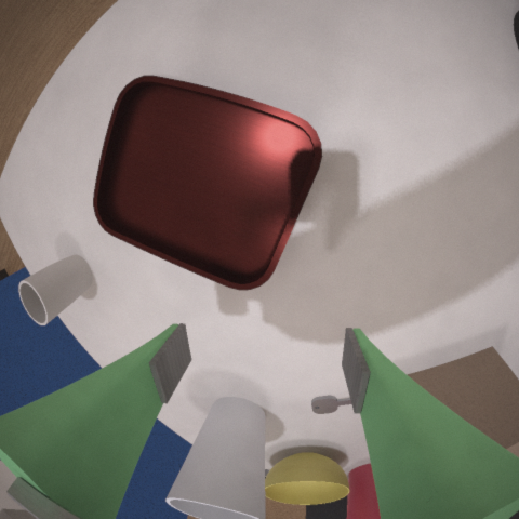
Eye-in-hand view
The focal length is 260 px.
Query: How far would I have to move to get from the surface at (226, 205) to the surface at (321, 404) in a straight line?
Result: 17.8cm
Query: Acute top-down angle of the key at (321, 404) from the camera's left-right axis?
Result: 12°
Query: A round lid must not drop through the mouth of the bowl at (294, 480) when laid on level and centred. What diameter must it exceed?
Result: 9.3cm
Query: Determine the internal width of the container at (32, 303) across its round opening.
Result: 3.2cm
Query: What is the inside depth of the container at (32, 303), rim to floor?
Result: 5.5cm
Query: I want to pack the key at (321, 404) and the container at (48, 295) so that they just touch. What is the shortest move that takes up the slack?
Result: 21.0cm
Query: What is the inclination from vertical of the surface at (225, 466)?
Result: 6°
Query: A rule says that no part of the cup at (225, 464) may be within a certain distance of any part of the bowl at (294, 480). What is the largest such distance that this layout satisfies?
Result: 4.2cm
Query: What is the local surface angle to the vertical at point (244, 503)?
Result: 6°
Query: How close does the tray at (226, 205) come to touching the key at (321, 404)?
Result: 12.0cm
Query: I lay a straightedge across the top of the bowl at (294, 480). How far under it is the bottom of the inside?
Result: 4.3cm
